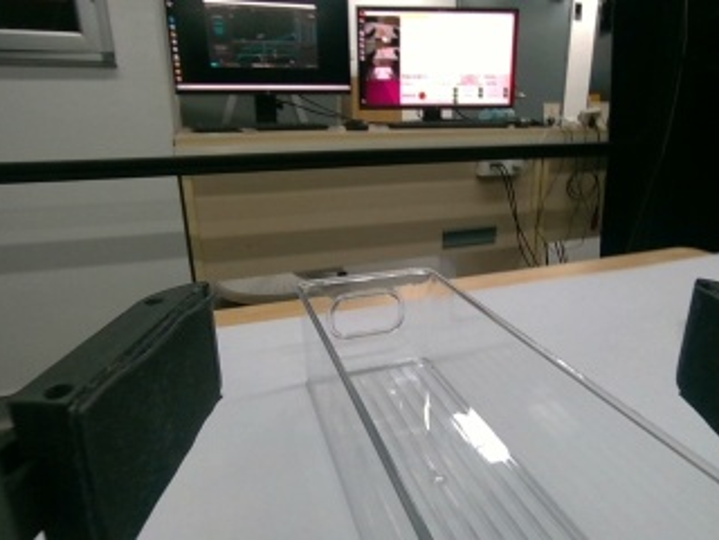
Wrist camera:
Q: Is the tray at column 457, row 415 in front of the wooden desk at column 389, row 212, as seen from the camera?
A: yes
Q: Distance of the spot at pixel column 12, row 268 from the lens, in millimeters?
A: 1310 mm
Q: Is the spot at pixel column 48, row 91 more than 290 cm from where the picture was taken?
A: no
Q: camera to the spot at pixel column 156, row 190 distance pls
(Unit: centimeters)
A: 135.3 cm
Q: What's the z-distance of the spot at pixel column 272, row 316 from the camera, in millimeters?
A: 522 mm
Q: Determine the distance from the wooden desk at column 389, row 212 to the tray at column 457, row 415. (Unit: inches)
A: 51.9 in
